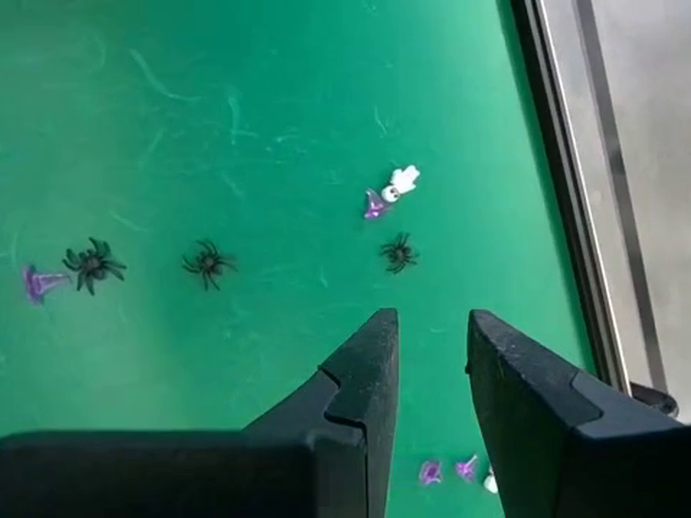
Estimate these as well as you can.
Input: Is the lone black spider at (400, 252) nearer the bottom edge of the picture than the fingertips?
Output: no
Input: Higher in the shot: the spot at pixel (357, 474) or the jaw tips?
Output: the jaw tips
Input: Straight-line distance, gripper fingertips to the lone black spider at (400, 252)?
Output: 0.27 m
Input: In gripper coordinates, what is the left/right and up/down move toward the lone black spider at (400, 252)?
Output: left: 0.01 m, down: 0.08 m
